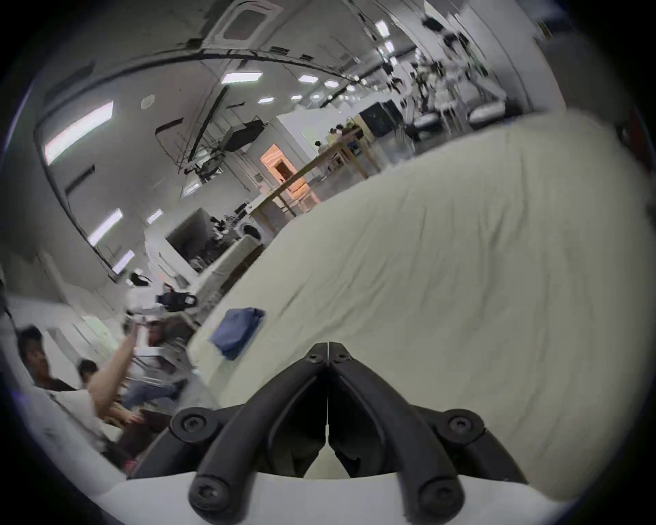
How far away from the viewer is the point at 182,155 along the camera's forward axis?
471.6 cm

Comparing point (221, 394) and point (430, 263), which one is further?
point (221, 394)

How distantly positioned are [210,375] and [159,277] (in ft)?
22.768

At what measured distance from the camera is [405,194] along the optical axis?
0.580 metres

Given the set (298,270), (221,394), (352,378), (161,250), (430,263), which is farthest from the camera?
(161,250)

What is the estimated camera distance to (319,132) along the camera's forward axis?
646.2 cm

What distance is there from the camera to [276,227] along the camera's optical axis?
2860 mm

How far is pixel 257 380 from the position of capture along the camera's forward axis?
0.345 metres

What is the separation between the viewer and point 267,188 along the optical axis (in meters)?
7.522

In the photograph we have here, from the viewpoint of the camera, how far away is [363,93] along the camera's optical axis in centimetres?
530.6

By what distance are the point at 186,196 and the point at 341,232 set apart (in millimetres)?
7658

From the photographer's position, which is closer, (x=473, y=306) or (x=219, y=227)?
(x=473, y=306)

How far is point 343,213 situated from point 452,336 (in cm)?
70.2

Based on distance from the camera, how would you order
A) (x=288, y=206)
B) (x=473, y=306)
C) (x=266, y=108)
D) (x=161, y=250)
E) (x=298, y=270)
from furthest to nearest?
(x=266, y=108)
(x=161, y=250)
(x=288, y=206)
(x=298, y=270)
(x=473, y=306)

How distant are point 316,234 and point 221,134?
8.199m

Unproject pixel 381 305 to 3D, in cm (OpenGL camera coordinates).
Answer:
(9.0, -7.2, -31.5)

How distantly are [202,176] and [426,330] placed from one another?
8.447 meters

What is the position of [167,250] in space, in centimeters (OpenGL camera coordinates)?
(-548.5, 43.6, -514.9)

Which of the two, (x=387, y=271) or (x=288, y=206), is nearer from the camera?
(x=387, y=271)

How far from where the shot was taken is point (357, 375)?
0.078 m

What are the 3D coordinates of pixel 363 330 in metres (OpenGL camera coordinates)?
(0.056, -0.109, -0.297)

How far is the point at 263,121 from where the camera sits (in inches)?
238.68

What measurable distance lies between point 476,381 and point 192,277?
7.399 metres
